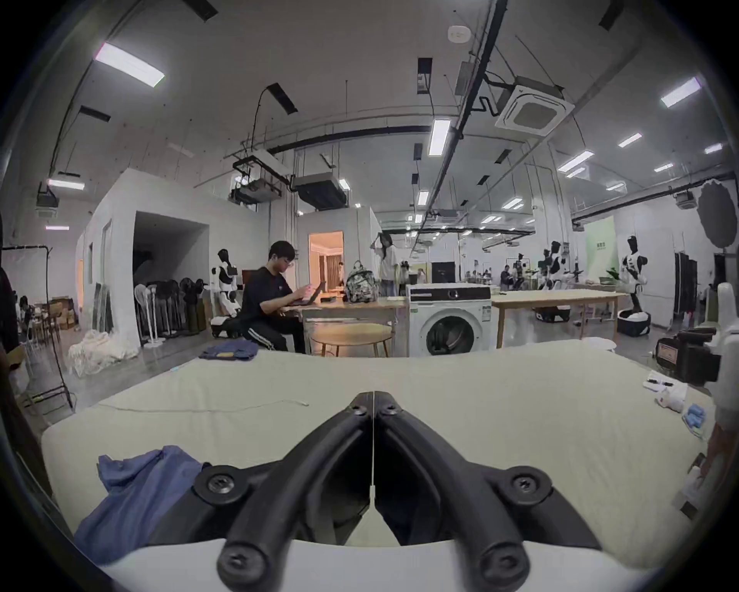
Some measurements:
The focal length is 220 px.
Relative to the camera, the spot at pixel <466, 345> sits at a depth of 149 cm.
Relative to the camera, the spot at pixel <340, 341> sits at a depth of 172 cm.
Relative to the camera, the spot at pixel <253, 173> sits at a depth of 472 cm.
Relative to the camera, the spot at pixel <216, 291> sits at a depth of 321 cm.
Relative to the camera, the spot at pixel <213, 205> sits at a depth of 407 cm.
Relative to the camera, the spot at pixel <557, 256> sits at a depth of 317 cm.
